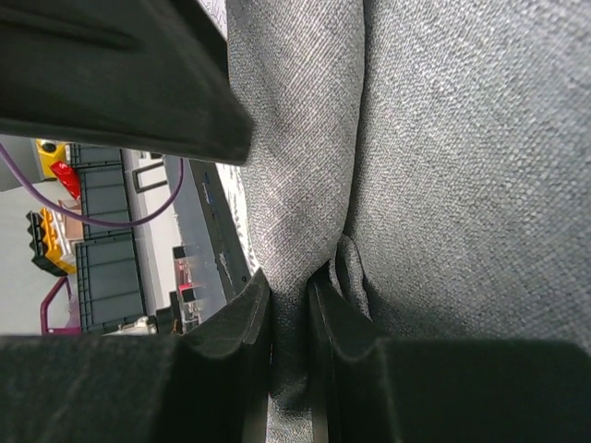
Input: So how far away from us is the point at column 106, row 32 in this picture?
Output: 7.7 centimeters
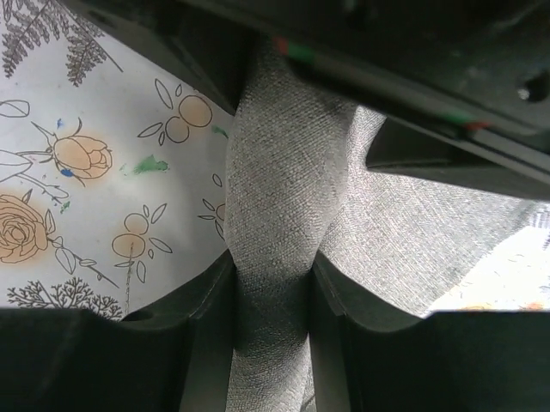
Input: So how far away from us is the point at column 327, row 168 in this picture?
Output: 10.6 centimeters
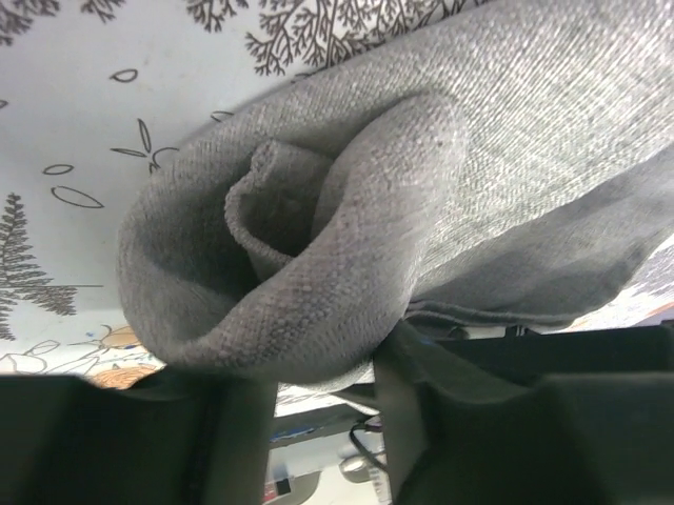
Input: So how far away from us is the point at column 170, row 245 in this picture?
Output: 9.0 centimeters
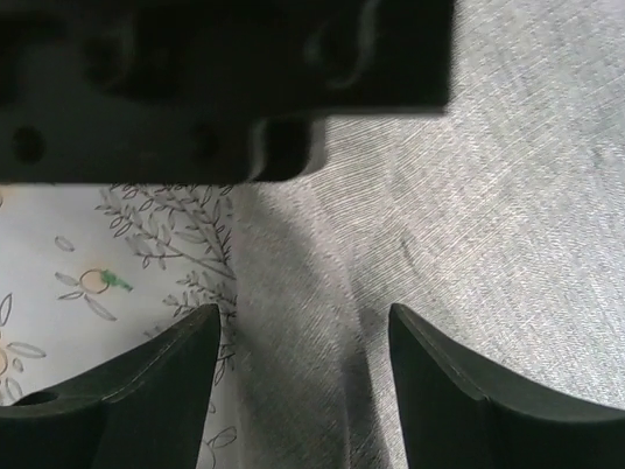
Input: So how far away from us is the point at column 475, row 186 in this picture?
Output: 17.1 centimeters
